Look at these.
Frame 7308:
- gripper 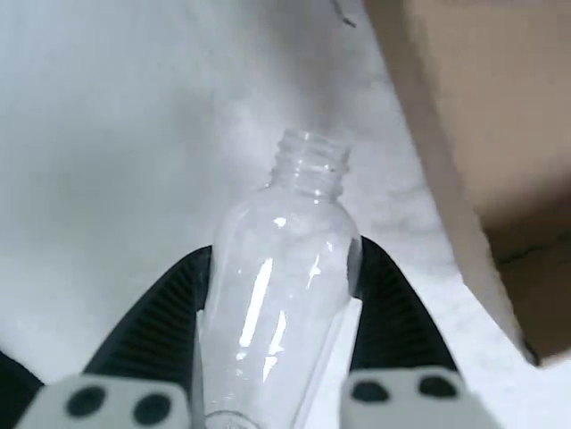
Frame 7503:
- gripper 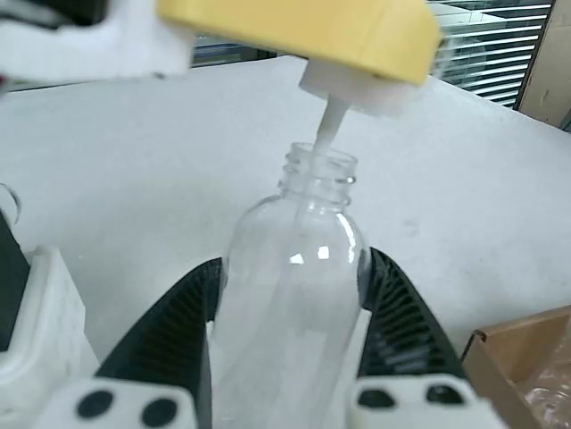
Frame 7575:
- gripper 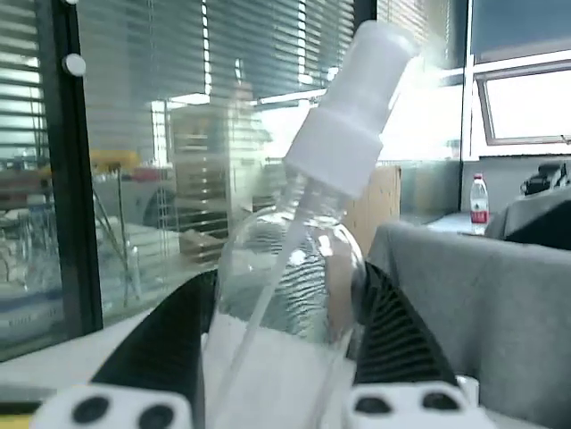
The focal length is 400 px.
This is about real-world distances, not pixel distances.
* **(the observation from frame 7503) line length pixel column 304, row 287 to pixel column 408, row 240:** 211 millimetres
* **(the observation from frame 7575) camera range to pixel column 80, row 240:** 703 millimetres
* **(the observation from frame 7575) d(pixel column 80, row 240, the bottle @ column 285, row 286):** 695 millimetres
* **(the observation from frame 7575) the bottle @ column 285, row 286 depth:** 114 millimetres
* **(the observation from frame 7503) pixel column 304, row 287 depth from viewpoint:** 119 millimetres
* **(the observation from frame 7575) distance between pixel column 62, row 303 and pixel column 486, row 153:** 2041 millimetres
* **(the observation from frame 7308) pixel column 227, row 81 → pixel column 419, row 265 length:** 107 millimetres
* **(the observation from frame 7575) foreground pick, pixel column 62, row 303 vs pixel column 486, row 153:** pixel column 62, row 303
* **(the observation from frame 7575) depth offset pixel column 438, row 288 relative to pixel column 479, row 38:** -1522 millimetres
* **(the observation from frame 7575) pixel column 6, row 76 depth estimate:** 609 millimetres
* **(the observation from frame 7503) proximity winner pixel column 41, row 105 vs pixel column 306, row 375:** pixel column 306, row 375
